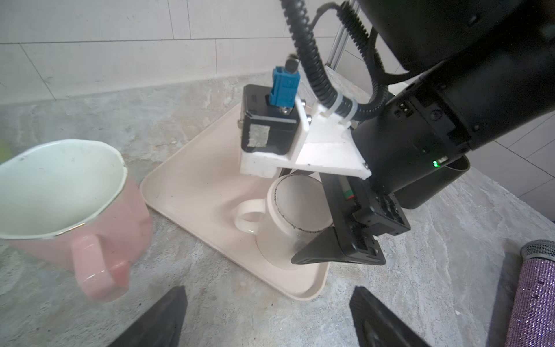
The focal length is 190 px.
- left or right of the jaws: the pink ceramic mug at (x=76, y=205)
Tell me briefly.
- Easy: left.
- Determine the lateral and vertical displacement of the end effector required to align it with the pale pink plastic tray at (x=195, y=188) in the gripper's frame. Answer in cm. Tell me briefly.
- Move 10.8 centimetres to the left and 4.8 centimetres down.
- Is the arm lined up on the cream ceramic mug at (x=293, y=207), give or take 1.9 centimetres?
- no
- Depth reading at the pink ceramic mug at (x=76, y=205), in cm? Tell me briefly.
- Its depth is about 18.5 centimetres.
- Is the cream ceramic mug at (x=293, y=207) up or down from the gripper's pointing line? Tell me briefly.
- You'd move down.
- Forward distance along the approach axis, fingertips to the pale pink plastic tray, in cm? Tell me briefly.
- I'd say 18.6 centimetres.
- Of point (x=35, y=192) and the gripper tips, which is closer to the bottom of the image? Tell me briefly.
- The gripper tips are closer to the bottom edge than point (x=35, y=192).
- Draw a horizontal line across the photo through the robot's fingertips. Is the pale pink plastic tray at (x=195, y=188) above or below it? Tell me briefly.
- In the photo, the pale pink plastic tray at (x=195, y=188) is above the robot's fingertips.
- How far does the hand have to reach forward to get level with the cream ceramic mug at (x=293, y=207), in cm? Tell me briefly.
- 10.1 centimetres in the pointing direction.
